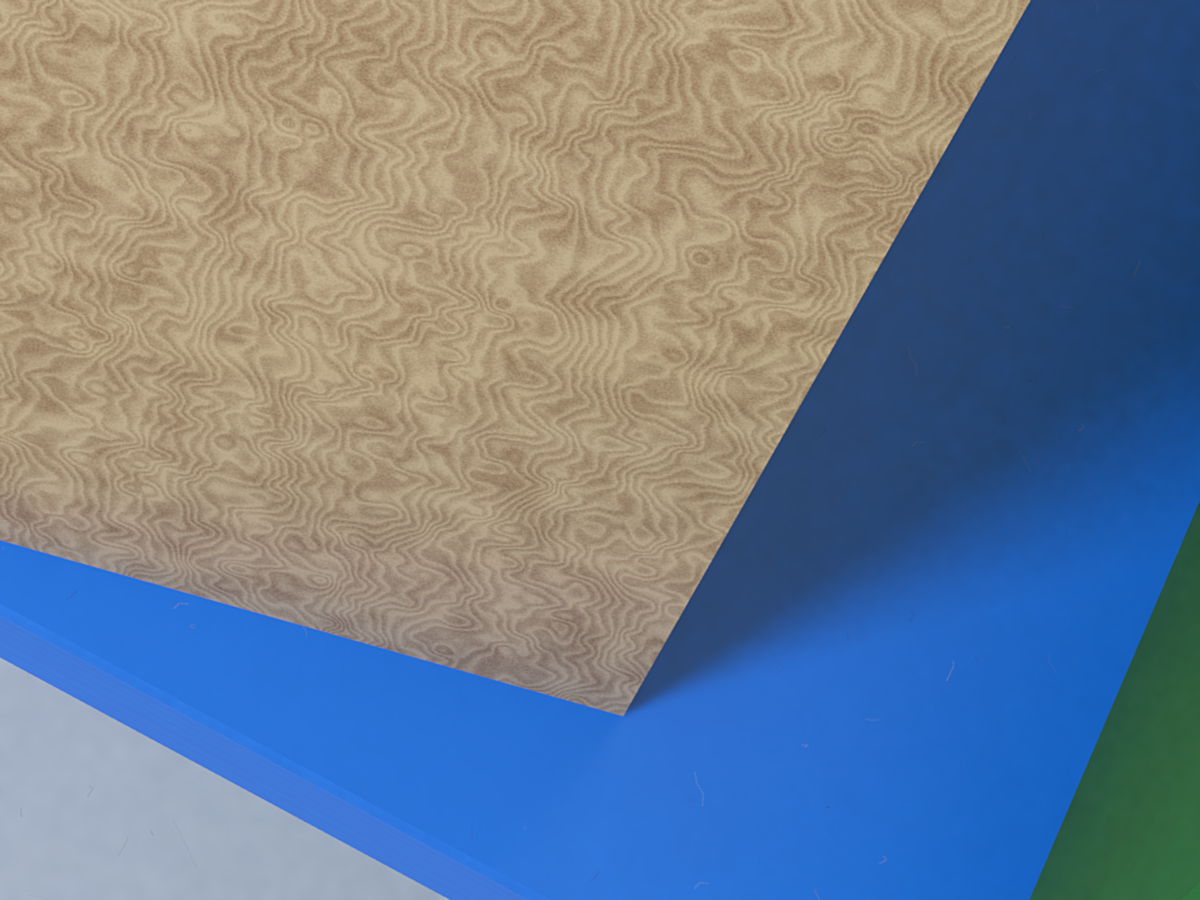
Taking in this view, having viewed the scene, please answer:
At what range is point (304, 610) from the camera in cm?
89.8

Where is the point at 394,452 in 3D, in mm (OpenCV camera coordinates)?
(-50, 1, 818)

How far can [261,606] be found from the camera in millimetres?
901

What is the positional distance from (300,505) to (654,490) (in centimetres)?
9.8

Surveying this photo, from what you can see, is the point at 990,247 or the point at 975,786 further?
the point at 990,247

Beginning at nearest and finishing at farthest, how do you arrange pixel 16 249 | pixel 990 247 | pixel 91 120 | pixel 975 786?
pixel 91 120 → pixel 16 249 → pixel 975 786 → pixel 990 247

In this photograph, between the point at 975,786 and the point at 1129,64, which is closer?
the point at 975,786

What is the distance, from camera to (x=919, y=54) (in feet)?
2.134

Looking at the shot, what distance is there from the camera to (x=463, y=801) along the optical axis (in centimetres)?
89.2

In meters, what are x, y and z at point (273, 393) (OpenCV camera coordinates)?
(-0.078, -0.014, 0.805)

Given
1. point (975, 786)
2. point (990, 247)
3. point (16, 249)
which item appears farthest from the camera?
point (990, 247)

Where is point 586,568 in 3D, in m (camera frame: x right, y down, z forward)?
(-0.003, 0.030, 0.849)

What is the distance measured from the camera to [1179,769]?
800mm

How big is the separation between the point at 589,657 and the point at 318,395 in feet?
0.419

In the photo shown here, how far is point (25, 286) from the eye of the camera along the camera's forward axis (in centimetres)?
78.6

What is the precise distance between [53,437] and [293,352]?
0.291 ft

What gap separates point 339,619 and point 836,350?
0.181 m

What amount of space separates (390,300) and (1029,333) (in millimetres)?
301

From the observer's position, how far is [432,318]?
76.4 cm

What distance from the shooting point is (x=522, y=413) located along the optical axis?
2.596 ft

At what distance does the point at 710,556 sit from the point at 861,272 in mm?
135

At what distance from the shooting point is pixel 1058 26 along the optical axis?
41.93 inches
